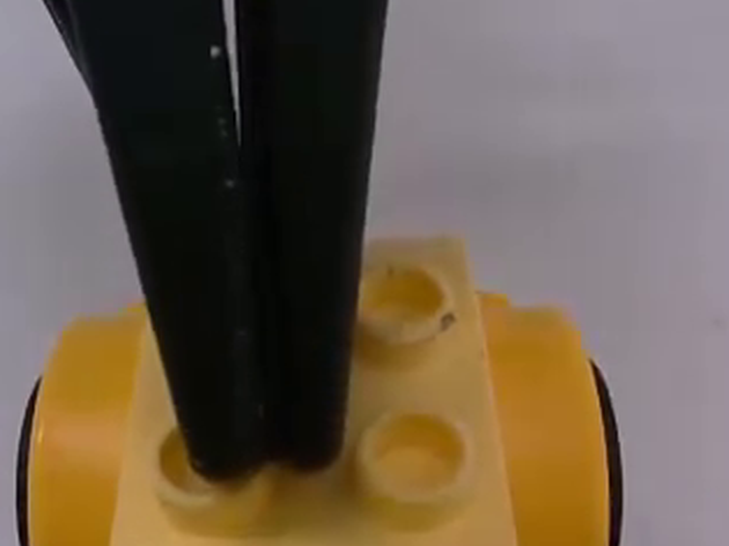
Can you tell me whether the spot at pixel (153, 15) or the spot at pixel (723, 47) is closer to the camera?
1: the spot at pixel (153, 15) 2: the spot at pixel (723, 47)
1
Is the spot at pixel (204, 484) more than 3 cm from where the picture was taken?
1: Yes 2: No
1
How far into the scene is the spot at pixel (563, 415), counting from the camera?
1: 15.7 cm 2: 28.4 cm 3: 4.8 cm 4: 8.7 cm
4
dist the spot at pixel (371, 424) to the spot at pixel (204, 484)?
1.5 cm
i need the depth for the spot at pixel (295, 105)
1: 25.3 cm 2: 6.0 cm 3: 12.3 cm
2
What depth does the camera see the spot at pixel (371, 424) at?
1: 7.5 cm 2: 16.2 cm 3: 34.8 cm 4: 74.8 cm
1
